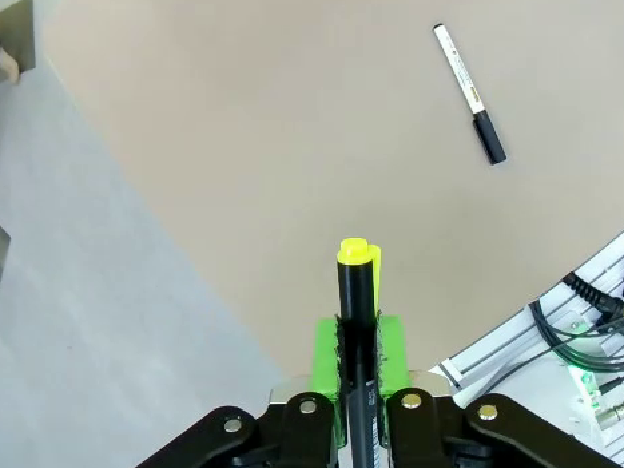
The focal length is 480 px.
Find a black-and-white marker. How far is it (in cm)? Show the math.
Pixel: (483, 123)
Edges: (439, 25), (499, 162)
Span in the image = √((499 - 439)² + (162 - 25)²) = 150 px
Actual span ≈ 13.7 cm
Distance from the camera = focal length × actual span / span in the image = 480 × 13.7 / 150 = 43.8 cm
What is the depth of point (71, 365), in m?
1.66
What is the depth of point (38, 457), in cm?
184.7
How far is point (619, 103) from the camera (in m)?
0.40
